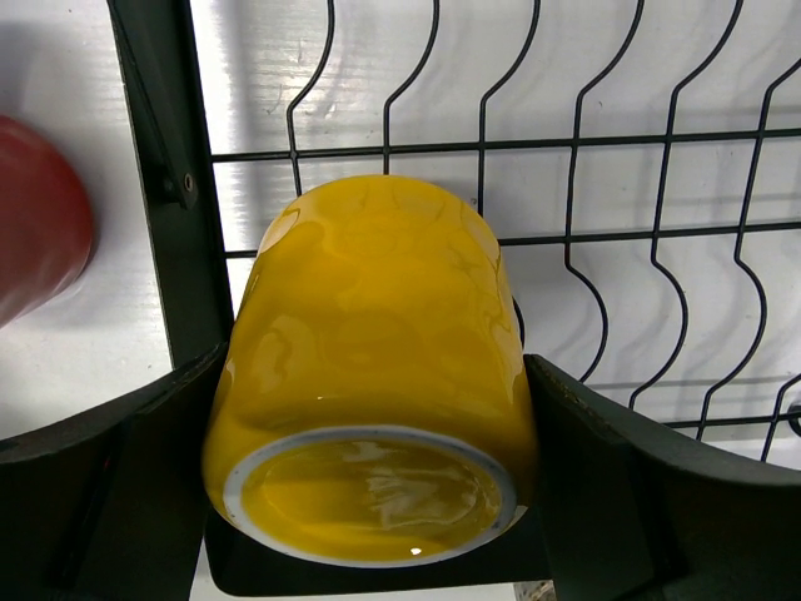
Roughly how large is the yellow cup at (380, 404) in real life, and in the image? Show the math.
True span ≈ 9.9 cm
Opposite edges: (349, 565), (425, 183)
Span in the image = √((425 − 349)² + (565 − 183)²) = 389 px
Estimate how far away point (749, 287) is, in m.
0.23
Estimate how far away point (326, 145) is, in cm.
20.5
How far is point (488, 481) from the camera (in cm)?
9.6
